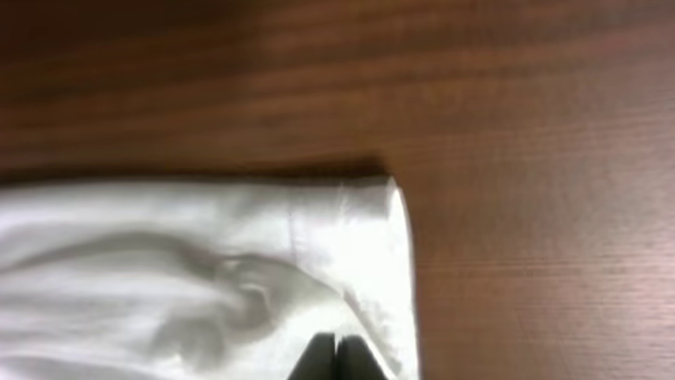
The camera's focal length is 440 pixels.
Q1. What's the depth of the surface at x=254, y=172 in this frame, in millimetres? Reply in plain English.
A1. Along the camera's viewing axis, the surface at x=254, y=172 is 177 mm out.

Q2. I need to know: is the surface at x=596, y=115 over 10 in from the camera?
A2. no

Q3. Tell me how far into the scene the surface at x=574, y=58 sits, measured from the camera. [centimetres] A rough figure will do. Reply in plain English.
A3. The z-distance from the camera to the surface at x=574, y=58 is 13 cm.

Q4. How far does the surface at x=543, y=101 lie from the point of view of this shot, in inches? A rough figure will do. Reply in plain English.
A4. Looking through the camera, the surface at x=543, y=101 is about 6 in away.

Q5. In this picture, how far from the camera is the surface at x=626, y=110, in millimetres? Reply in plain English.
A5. In camera coordinates, the surface at x=626, y=110 has a depth of 135 mm.

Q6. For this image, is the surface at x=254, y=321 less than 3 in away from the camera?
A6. no

